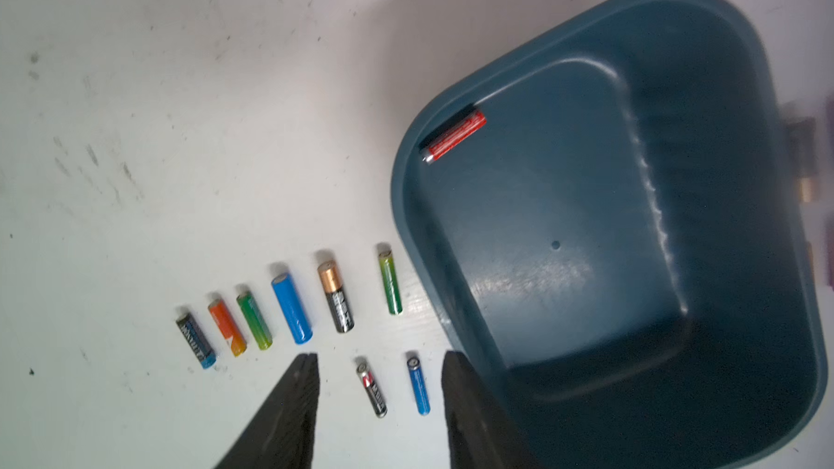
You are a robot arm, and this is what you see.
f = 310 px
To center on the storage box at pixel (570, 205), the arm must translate right.
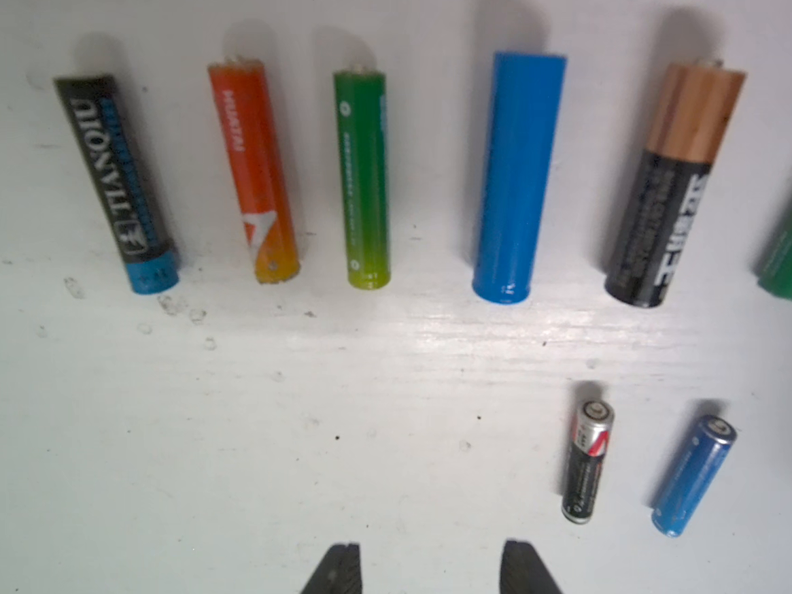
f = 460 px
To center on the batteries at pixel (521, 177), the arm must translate right.
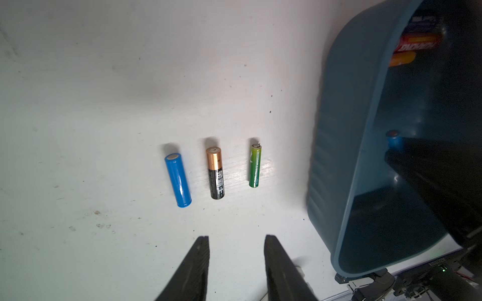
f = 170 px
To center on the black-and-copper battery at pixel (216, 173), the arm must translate left.
